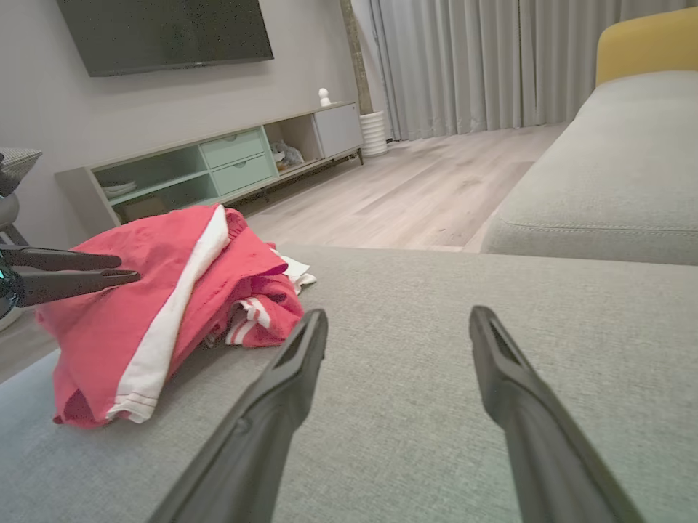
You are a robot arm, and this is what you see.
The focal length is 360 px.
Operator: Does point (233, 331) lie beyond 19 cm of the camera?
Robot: yes
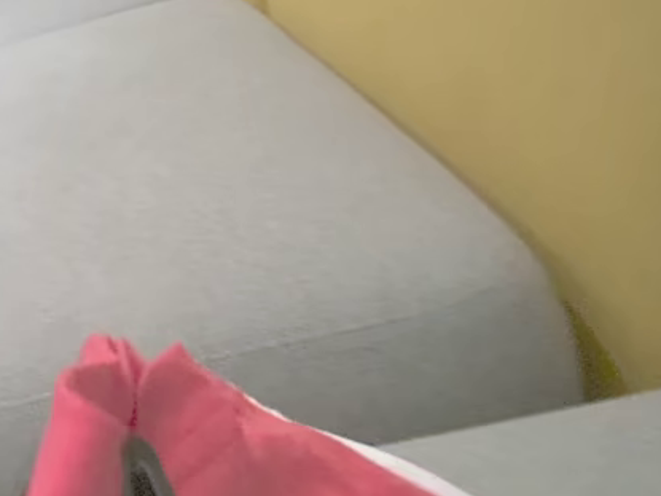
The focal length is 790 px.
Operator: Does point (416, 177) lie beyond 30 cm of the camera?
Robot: yes
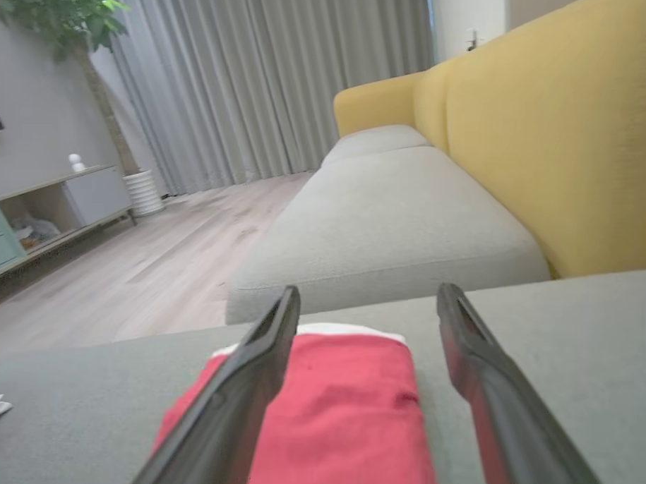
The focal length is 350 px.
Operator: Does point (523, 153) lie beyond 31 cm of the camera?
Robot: yes
